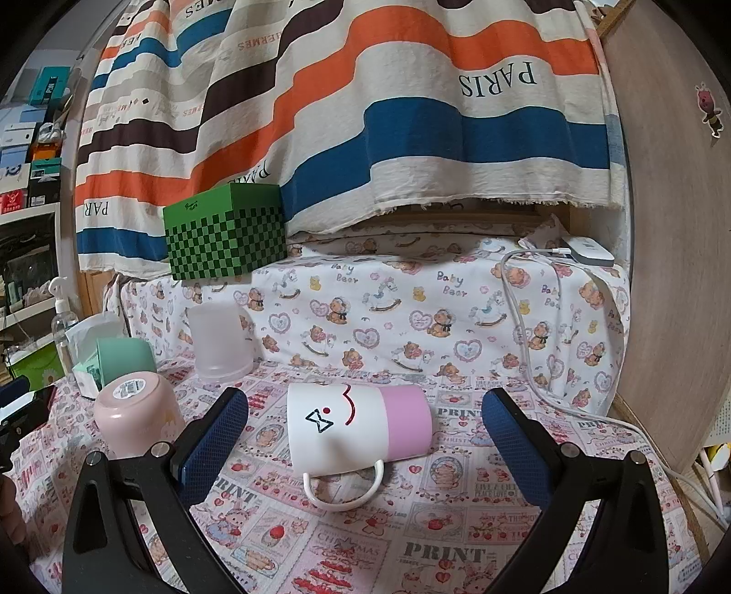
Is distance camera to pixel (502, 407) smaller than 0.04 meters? No.
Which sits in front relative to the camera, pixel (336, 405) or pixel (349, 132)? Pixel (336, 405).
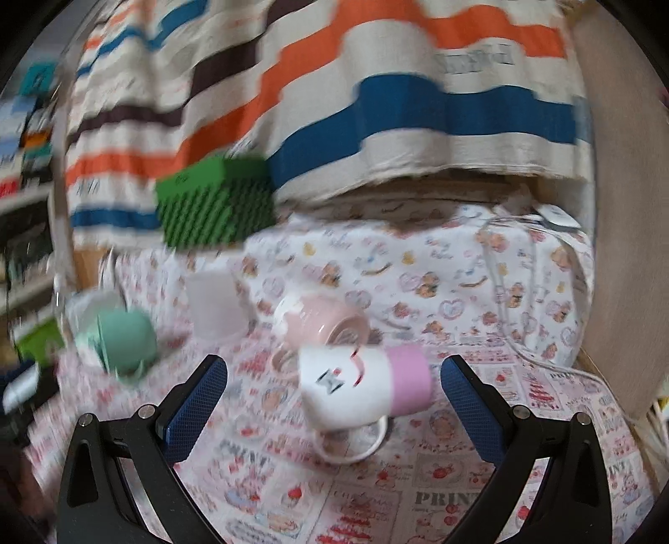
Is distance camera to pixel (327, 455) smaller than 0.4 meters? Yes.
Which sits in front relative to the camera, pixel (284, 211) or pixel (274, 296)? Pixel (274, 296).
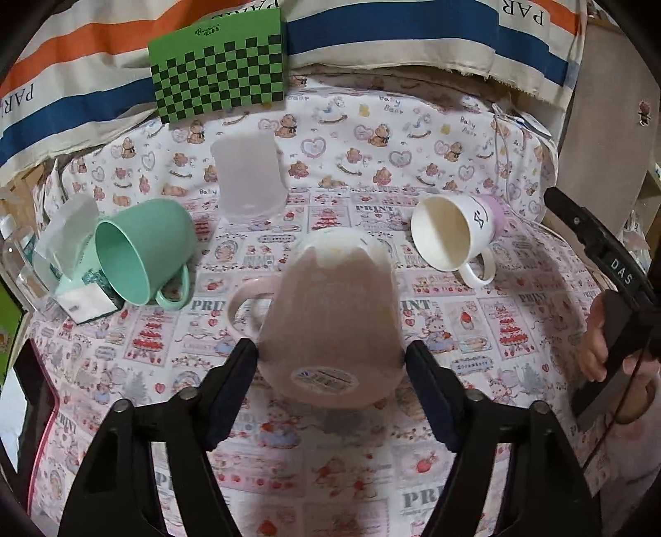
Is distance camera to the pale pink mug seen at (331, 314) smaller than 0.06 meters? No.
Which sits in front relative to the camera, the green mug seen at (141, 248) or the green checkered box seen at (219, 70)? The green mug.
